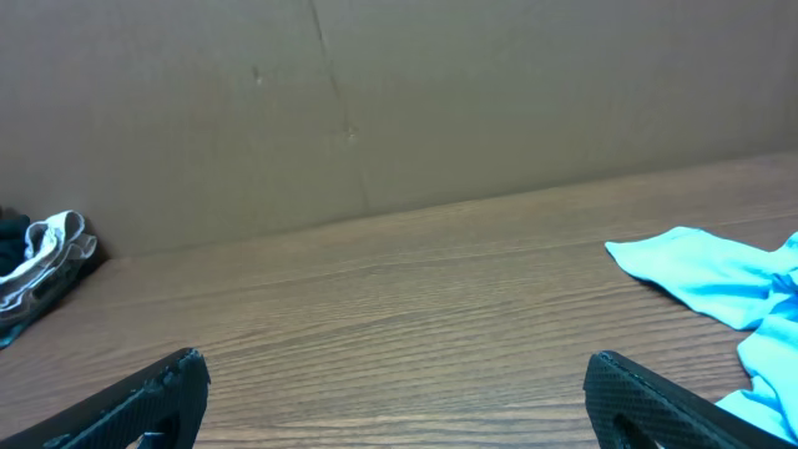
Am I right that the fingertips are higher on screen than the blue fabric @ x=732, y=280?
No.
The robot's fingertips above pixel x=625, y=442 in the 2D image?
Yes.
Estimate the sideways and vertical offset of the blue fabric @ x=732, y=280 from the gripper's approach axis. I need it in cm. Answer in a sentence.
Shift 28.0 cm to the right and 11.1 cm down.
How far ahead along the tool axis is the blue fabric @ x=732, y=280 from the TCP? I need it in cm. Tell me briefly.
Approximately 21.5 cm.
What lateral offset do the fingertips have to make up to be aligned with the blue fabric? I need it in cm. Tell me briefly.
Just about 28.0 cm to the right.
